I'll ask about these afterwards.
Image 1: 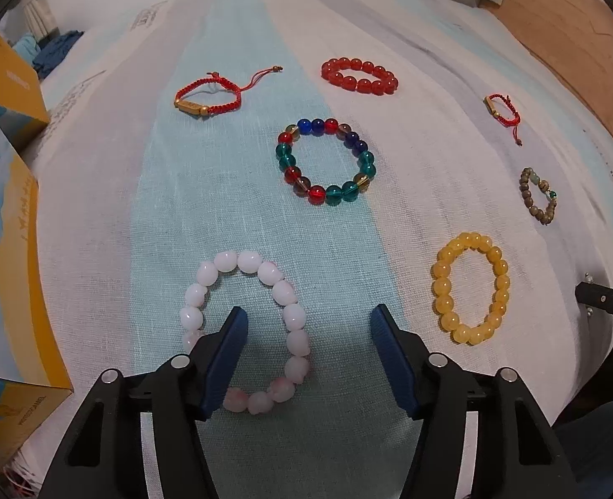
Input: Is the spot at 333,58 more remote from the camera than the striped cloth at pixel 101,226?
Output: yes
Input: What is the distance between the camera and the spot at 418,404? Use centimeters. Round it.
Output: roughly 6 cm
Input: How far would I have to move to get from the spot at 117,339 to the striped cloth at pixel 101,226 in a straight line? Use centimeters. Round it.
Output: roughly 8 cm
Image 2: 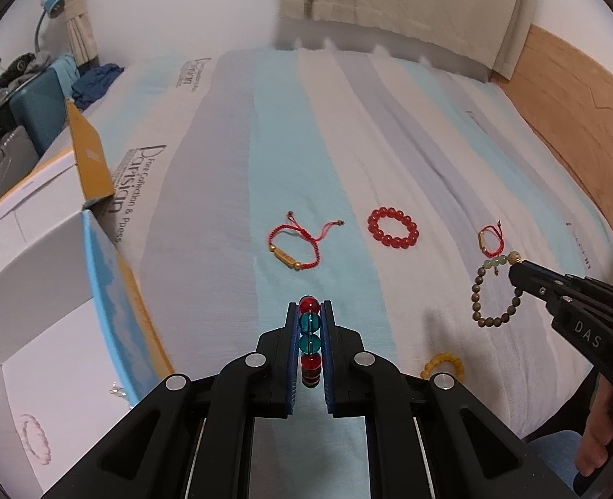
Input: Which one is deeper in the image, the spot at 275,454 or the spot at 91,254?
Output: the spot at 275,454
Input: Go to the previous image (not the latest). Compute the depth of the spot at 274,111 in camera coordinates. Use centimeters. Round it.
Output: roughly 17 cm
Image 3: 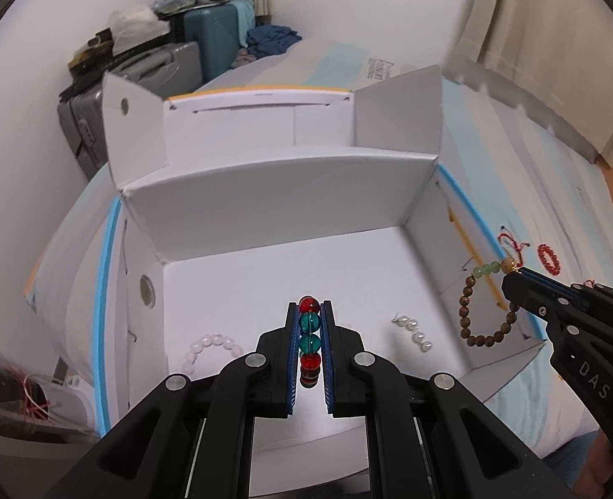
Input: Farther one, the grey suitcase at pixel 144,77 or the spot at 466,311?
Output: the grey suitcase at pixel 144,77
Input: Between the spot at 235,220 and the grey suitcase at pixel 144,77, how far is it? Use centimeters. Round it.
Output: roughly 60 cm
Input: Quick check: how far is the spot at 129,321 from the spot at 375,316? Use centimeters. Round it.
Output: roughly 24 cm
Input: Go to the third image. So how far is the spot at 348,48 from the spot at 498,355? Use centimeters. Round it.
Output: roughly 117 cm
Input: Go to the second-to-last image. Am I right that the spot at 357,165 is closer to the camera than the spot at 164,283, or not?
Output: no
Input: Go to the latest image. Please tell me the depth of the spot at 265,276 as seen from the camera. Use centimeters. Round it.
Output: roughly 29 cm
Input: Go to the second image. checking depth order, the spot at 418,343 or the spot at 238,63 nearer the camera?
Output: the spot at 418,343
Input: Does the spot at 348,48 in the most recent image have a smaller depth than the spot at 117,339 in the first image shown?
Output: no
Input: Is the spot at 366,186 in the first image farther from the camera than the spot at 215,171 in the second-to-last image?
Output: no
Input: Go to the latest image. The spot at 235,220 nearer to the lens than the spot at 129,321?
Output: no
